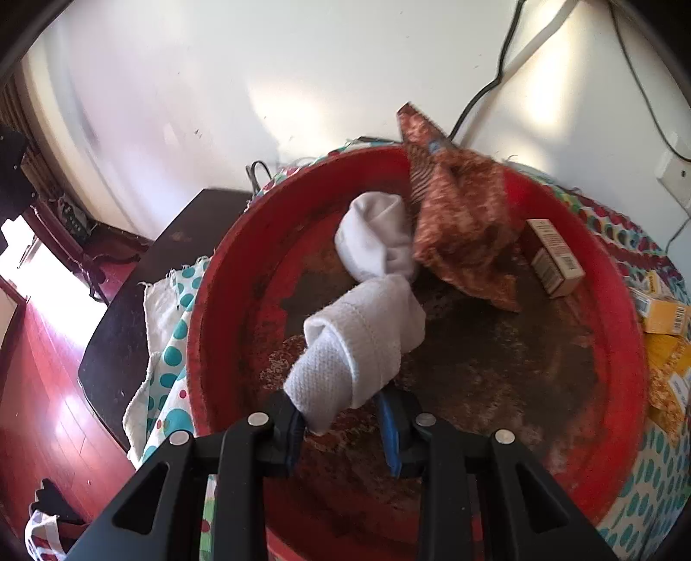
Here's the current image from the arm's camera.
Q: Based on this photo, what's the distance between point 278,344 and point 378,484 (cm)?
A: 9.9
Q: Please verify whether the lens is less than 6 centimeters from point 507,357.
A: Nope.
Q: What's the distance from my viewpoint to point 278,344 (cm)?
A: 15.4
